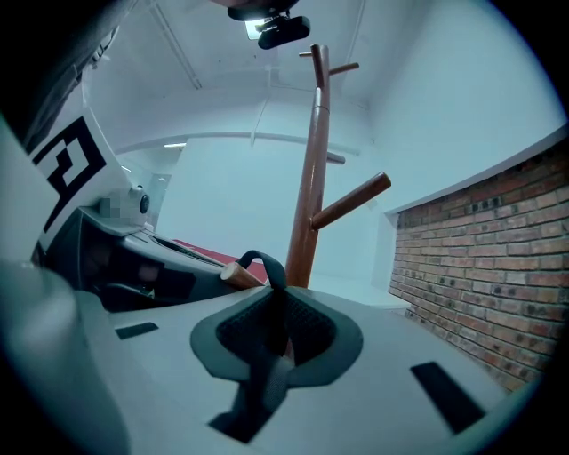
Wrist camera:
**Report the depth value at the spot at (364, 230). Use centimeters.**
117.4 centimeters

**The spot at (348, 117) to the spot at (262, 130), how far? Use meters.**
1.096 meters

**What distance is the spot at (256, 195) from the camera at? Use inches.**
51.3 inches

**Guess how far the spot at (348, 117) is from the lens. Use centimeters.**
134.1 centimeters

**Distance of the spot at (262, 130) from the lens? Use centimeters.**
136.0 centimeters

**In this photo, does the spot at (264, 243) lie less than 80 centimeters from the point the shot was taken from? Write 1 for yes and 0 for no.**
0

